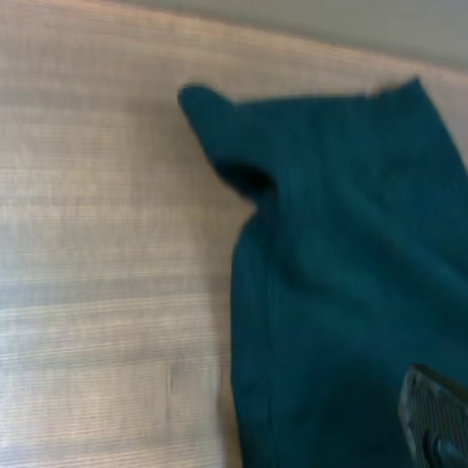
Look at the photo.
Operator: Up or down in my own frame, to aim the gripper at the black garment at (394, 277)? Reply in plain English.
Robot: To aim directly at the black garment at (394, 277), the end effector must shift, in its own frame, down.
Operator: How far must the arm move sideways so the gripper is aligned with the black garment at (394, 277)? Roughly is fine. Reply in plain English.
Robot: The left/right gap between the gripper fingers and the black garment measures 16 cm right.
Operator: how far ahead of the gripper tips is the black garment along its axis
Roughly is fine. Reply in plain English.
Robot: Along where the gripper points, the separation between its tips and the black garment is 23 cm.
